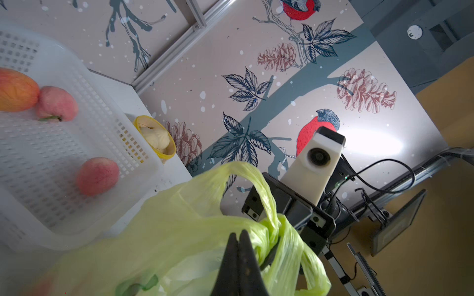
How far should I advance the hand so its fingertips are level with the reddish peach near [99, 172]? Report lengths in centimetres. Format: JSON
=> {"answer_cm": 19.4}
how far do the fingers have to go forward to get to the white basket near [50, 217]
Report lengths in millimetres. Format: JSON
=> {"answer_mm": 123}
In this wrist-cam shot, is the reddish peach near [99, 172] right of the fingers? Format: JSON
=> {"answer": false}
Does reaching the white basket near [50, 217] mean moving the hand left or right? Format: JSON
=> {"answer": "left"}
